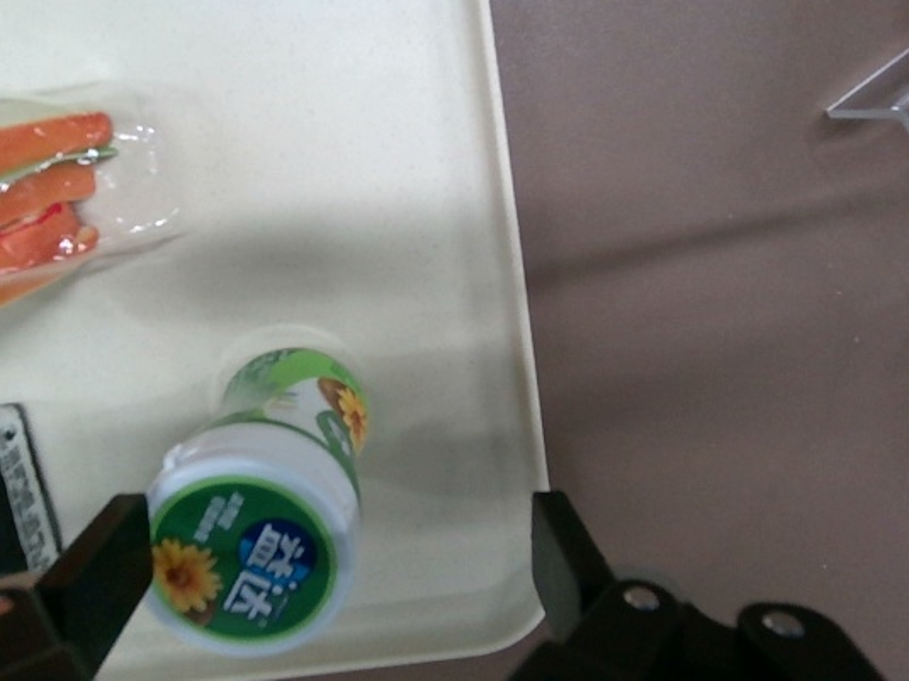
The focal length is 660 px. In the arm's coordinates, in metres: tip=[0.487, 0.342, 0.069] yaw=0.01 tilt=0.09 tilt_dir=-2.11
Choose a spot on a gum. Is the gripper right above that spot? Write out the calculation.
Gum: at (254, 554)
Where the gripper would land: (347, 499)
Offset right in the picture: about -0.021 m
Offset up in the picture: about -0.010 m
Picture right, in the arm's axes = (cos(yaw), sin(yaw)) = (cos(0.01), sin(0.01)) = (1.000, 0.010)
Picture up, in the arm's axes = (-sin(yaw), cos(yaw)) = (-0.010, 1.000)
Move = offset right * picture right + offset up * picture up = -0.021 * (1.000, 0.010) + (-0.010) * (-0.010, 1.000) = (-0.021, -0.010) m
New position = tip + move = (0.487, 0.342) + (-0.021, -0.010) = (0.466, 0.332) m
Distance to move = sqrt((-0.021)^2 + (-0.010)^2) = 0.023 m
Lined up (within 0.02 m)? 0.023 >= 0.02, so no
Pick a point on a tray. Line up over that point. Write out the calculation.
Tray: at (349, 121)
Where the gripper would land: (347, 499)
Offset right in the picture: about -0.004 m
Offset up in the picture: about 0.089 m
Picture right, in the arm's axes = (cos(yaw), sin(yaw)) = (cos(0.01), sin(0.01)) = (1.000, 0.010)
Picture up, in the arm's axes = (-sin(yaw), cos(yaw)) = (-0.010, 1.000)
Move = offset right * picture right + offset up * picture up = -0.004 * (1.000, 0.010) + 0.089 * (-0.010, 1.000) = (-0.005, 0.089) m
New position = tip + move = (0.487, 0.342) + (-0.005, 0.089) = (0.482, 0.431) m
Distance to move = sqrt((-0.005)^2 + 0.089^2) = 0.089 m
Already lined up (within 0.02 m)? 0.089 >= 0.02, so no
